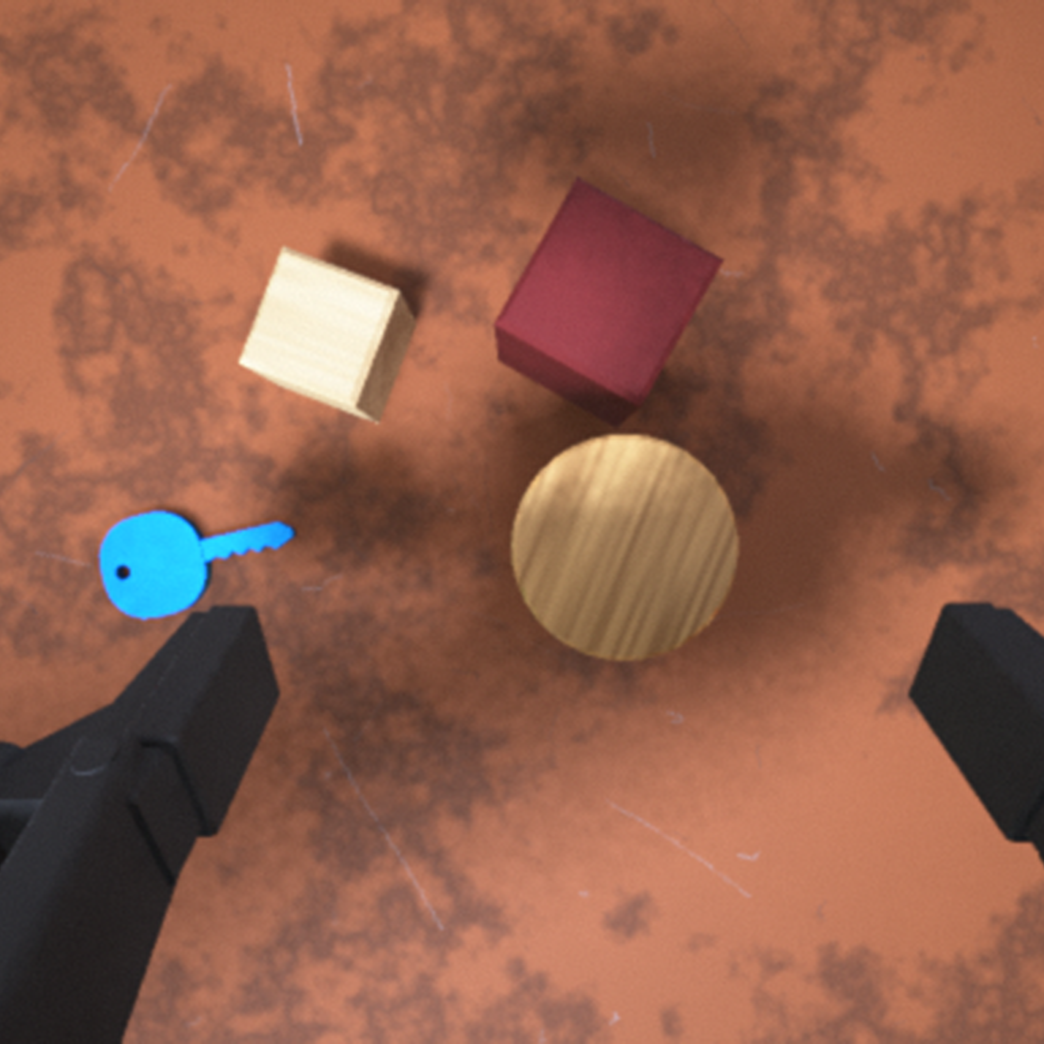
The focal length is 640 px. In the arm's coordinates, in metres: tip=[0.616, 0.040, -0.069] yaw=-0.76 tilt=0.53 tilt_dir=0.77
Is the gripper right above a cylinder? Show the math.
Cylinder: pixel (623, 547)
Where the gripper would land: (584, 638)
Gap right in the image ≈ 0.007 m
Gap up in the image ≈ 0.015 m
Image right, in the arm's axes = (cos(yaw), sin(yaw)) = (cos(-0.76), sin(-0.76)) = (0.725, -0.689)
Image up, in the arm's axes = (-sin(yaw), cos(yaw)) = (0.689, 0.725)
Move = gap right · image right + gap up · image up = 0.007 · (0.725, -0.689) + 0.015 · (0.689, 0.725) = (0.015, 0.006) m
Target = tip + move = (0.616, 0.040) + (0.015, 0.006) = (0.631, 0.046) m
Length of the move = √(0.015² + 0.006²) = 0.016 m
Lined up (within 0.02 m)? 0.016 < 0.02, so yes
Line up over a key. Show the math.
Key: pixel (172, 561)
Where the gripper would land: (584, 638)
Gap right in the image ≈ -0.098 m
Gap up in the image ≈ 0.010 m
Image right, in the arm's axes = (cos(yaw), sin(yaw)) = (cos(-0.76), sin(-0.76)) = (0.725, -0.689)
Image up, in the arm's axes = (-sin(yaw), cos(yaw)) = (0.689, 0.725)
Move = gap right · image right + gap up · image up = -0.098 · (0.725, -0.689) + 0.010 · (0.689, 0.725) = (-0.064, 0.075) m
Target = tip + move = (0.616, 0.040) + (-0.064, 0.075) = (0.552, 0.115) m
Length of the move = √((-0.064)² + 0.075²) = 0.099 m
Lined up before the move (within 0.02 m)? 0.099 ≥ 0.02, so no
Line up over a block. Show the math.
Block: pixel (602, 303)
Where the gripper would land: (584, 638)
Gap right in the image ≈ 0.007 m
Gap up in the image ≈ 0.063 m
Image right, in the arm's axes = (cos(yaw), sin(yaw)) = (cos(-0.76), sin(-0.76)) = (0.725, -0.689)
Image up, in the arm's axes = (-sin(yaw), cos(yaw)) = (0.689, 0.725)
Move = gap right · image right + gap up · image up = 0.007 · (0.725, -0.689) + 0.063 · (0.689, 0.725) = (0.048, 0.041) m
Target = tip + move = (0.616, 0.040) + (0.048, 0.041) = (0.664, 0.081) m
Length of the move = √(0.048² + 0.041²) = 0.063 m
Lined up before the move (within 0.02 m)? 0.063 ≥ 0.02, so no
